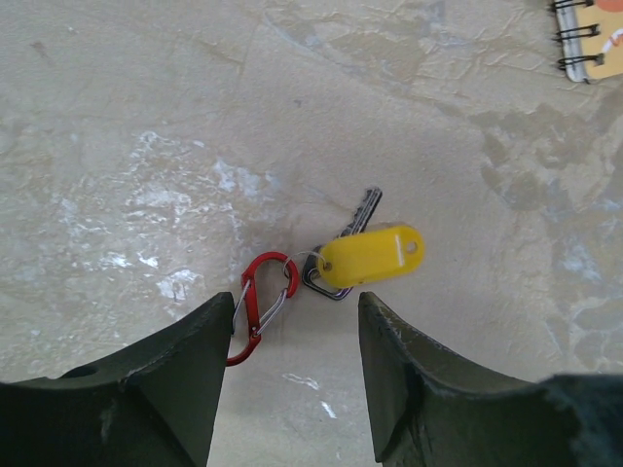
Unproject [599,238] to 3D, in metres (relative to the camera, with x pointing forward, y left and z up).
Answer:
(0.182, -0.137, -0.001)

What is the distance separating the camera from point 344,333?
17.2cm

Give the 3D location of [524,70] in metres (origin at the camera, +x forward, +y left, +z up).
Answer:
(0.173, -0.096, 0.077)

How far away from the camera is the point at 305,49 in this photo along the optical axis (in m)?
0.16

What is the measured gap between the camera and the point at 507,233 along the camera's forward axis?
17.7cm

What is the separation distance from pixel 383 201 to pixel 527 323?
0.09 metres

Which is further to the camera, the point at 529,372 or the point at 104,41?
the point at 529,372

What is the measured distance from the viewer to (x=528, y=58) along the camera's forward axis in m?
0.17

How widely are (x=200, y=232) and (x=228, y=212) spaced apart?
0.58 inches

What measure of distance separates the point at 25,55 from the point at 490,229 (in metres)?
0.21

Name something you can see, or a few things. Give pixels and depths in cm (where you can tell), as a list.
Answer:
- red carabiner keyring (259, 305)
- yellow-tagged key (372, 255): 16.2 cm

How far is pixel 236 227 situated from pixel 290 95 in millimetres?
62

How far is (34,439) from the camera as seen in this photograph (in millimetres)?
46

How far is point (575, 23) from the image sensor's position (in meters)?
0.16

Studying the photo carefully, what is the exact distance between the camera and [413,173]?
0.17 meters

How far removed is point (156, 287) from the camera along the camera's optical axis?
0.16 meters

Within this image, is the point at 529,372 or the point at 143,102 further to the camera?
the point at 529,372
